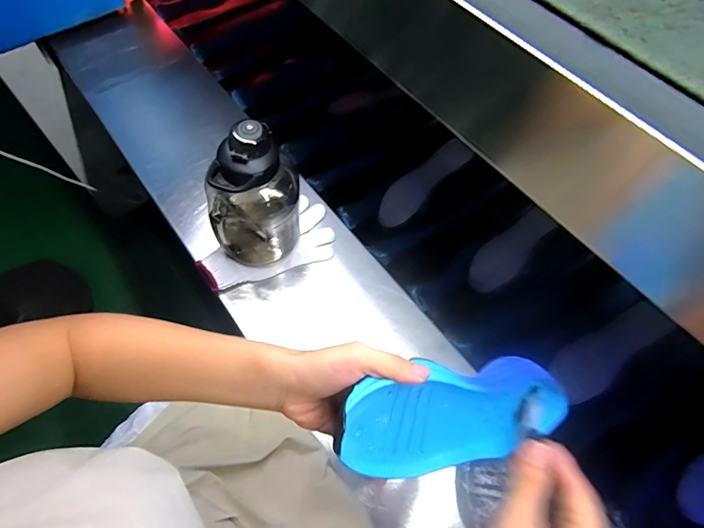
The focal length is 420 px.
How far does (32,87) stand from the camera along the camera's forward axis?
82.1 cm

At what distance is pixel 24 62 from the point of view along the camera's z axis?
769 mm

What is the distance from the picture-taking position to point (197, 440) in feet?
1.65

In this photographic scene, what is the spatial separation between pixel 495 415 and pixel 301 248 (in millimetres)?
382

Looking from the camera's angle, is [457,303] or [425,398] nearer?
[425,398]

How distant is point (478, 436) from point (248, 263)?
0.40 metres

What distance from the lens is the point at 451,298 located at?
70.1cm

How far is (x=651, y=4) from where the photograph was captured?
0.32 m

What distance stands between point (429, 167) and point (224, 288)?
0.41m

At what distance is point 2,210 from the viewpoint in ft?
4.01

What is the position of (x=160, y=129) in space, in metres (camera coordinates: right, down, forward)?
(-0.356, -0.250, 0.745)

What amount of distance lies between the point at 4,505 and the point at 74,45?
89.0cm

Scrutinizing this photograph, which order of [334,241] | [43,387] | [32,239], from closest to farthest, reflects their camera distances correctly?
[43,387]
[334,241]
[32,239]

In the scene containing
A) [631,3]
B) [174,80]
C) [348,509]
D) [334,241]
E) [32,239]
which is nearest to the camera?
[631,3]

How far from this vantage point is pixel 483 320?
0.68 metres

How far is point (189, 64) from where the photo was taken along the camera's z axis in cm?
86.1

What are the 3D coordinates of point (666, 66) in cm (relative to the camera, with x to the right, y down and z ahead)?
(20.1, -12.7, 29.3)

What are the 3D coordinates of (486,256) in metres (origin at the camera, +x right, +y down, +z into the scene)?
(0.219, -0.012, 0.718)

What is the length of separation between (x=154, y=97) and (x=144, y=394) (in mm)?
678

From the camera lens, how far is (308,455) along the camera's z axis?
513mm

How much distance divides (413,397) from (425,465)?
0.06 m

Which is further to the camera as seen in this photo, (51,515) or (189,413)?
(189,413)

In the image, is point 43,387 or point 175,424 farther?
point 175,424
